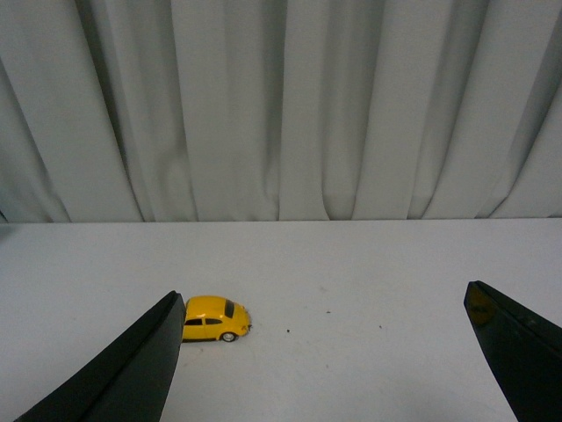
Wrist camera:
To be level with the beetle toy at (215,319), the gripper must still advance 0.18 meters.
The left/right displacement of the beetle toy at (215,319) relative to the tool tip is 0.08 meters to the left.
